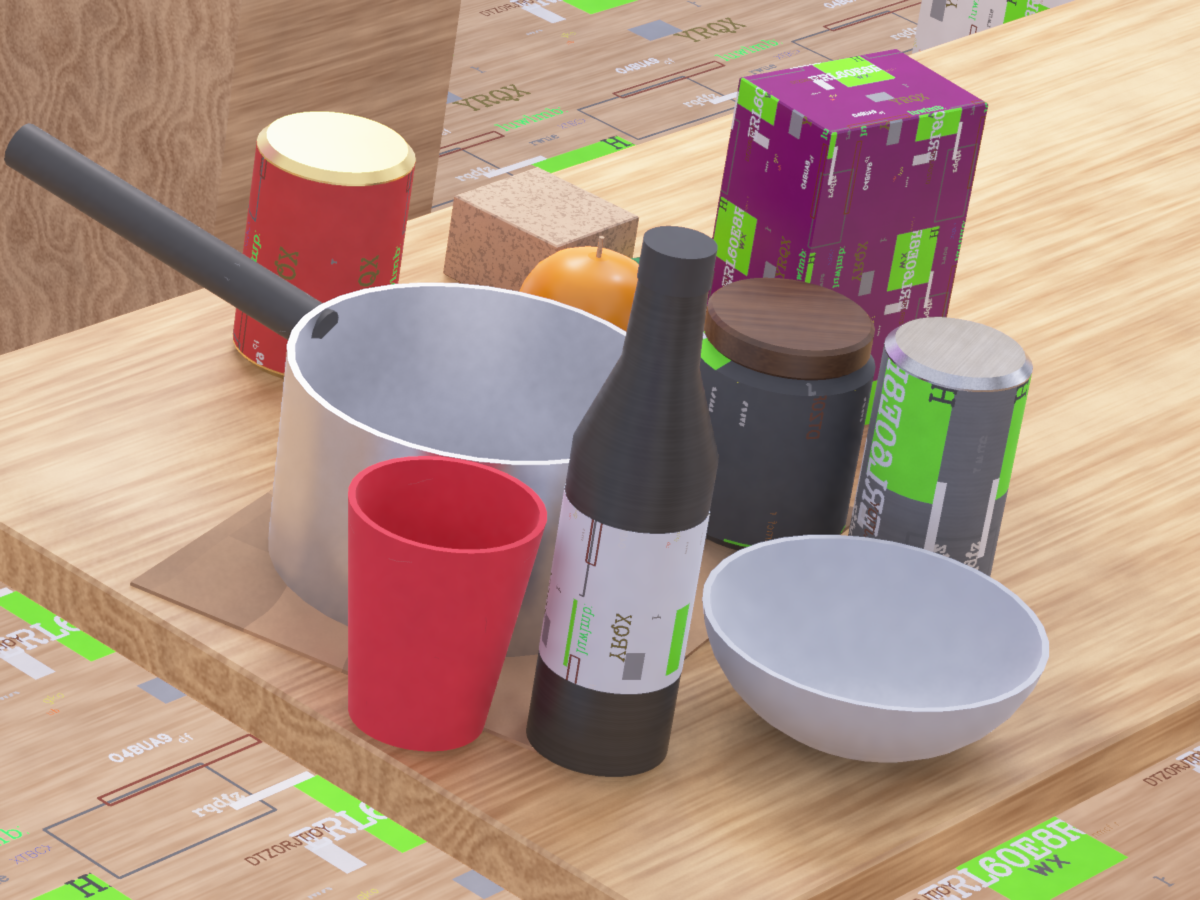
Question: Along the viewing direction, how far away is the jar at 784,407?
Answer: 2.26 m.

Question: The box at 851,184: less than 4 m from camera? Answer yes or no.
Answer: Yes.

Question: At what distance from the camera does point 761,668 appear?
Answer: 2.11 m.

